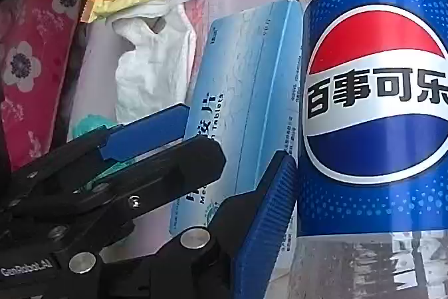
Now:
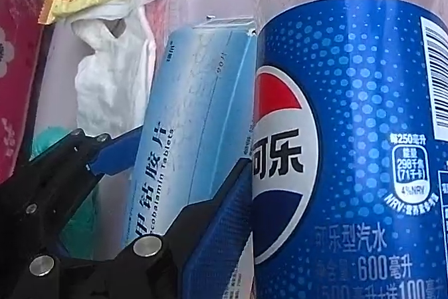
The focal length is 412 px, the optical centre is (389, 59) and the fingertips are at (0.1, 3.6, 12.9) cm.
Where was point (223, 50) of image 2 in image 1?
[267, 18]
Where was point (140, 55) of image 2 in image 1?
[181, 45]
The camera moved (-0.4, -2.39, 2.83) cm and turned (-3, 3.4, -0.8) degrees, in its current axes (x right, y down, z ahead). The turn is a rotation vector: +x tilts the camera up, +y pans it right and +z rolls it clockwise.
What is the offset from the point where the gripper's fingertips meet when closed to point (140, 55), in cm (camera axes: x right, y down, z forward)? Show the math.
Same point in image 1: (181, 45)
Lens distortion: significant, but it mostly cancels in the depth
With the camera's turn undone = (181, 45) rotated by (3, -3.4, 0.8) degrees = (149, 19)
Shift in y = 19 - 55 = -36 px
Pixels from centre = 19 - 59 = -40 px
Depth = (focal length * move down - pixels from centre * move ahead) / shift = (412 * (-2.39) - (-40) * 2.83) / (-36) = (-984.68 - (-113.2)) / (-36) = -871.48 / (-36) = 24.2 cm
Right of the camera: about -16.8 cm
Down from the camera: about -0.2 cm
From the fingertips = (right, down, depth) - fingertips = (-16.8, -0.2, 24.2) - (0.1, 3.6, 12.9) = (-16.9, -3.8, 11.3) cm
Between the fingers? no
